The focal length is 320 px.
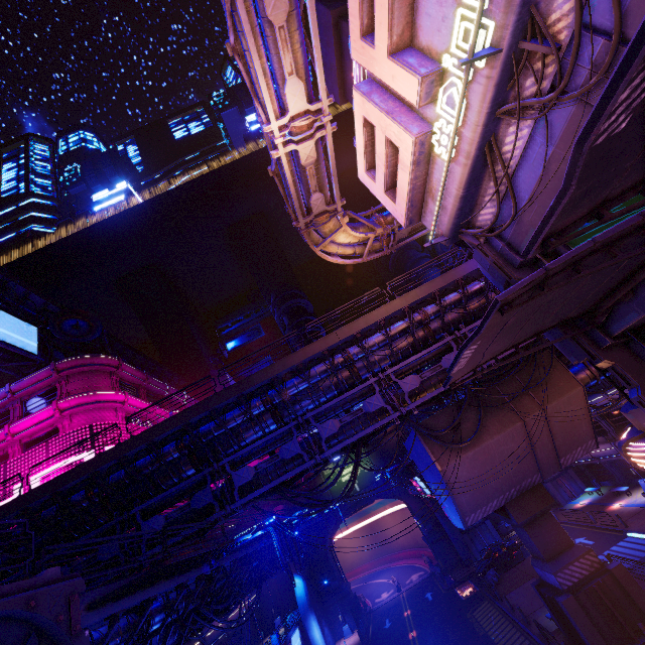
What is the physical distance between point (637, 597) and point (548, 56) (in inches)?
994

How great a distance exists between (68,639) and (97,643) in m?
4.50

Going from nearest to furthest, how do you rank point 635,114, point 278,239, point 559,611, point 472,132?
point 635,114, point 472,132, point 559,611, point 278,239

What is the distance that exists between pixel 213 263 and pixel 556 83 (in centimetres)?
7387

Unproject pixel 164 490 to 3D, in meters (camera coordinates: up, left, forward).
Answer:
(-9.20, 8.65, 17.69)

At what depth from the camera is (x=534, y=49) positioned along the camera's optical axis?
19.6ft

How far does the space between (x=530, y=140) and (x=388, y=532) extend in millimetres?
73377

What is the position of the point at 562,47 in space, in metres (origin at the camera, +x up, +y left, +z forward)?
(4.92, -4.31, 5.78)

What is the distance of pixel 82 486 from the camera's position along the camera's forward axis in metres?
16.9

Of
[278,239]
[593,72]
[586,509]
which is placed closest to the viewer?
[593,72]

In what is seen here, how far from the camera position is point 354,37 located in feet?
28.8

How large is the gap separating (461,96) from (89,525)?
24.0 m

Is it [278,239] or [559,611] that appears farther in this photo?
[278,239]

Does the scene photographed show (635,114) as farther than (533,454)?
No

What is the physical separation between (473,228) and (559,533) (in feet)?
66.4

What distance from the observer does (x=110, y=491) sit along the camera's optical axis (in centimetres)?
1644

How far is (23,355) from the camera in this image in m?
34.4

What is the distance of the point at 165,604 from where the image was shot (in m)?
11.4

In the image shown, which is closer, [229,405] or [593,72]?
[593,72]

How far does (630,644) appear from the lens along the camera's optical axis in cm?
1606

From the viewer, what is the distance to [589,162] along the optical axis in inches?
97.7

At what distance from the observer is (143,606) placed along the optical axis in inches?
435

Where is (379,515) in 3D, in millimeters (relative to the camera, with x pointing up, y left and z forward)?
(-39646, -11697, 66250)
